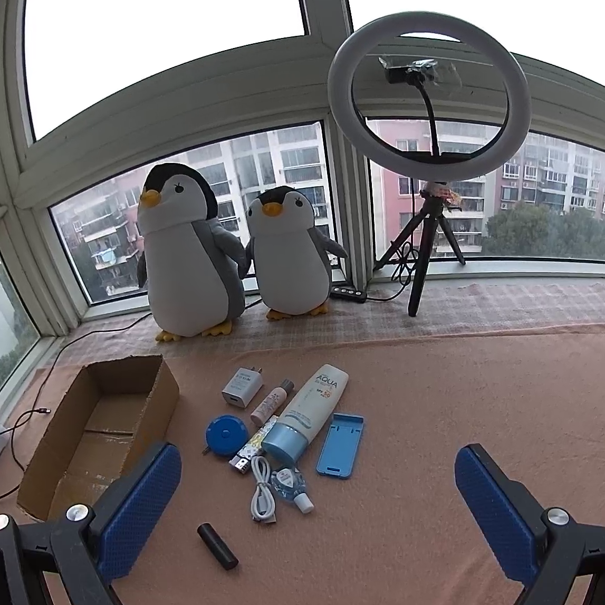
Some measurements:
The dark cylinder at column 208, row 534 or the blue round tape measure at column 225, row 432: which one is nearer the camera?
the dark cylinder
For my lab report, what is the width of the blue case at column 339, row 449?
around 4 cm
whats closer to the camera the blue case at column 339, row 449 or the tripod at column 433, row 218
the blue case
